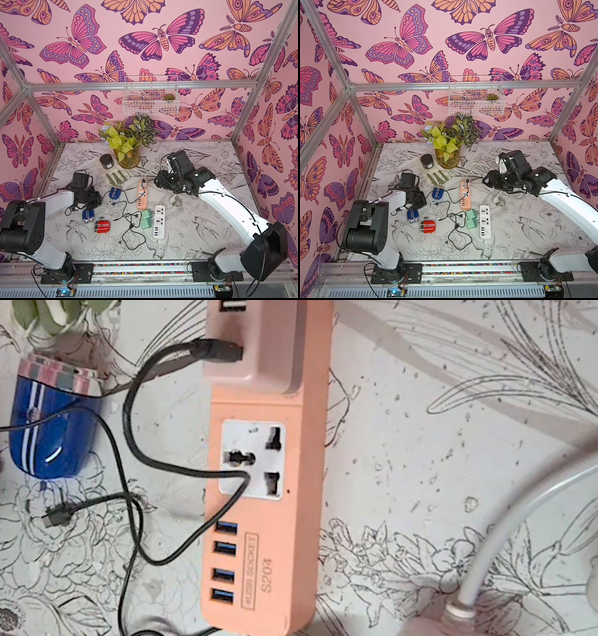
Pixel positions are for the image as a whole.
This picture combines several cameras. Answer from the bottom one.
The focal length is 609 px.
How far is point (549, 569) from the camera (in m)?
0.251
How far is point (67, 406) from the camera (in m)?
0.354
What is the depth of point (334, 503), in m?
0.299
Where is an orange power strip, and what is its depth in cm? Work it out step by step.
Pixel: (265, 503)
Endpoints: (208, 453), (323, 459)
Size in the image = sqrt((323 - 208)^2 + (459 - 453)^2) = 115 px
Real size: about 5.6 cm
Depth = focal length * real size / size in the image = 609 * 5.6 / 115 = 29.7 cm
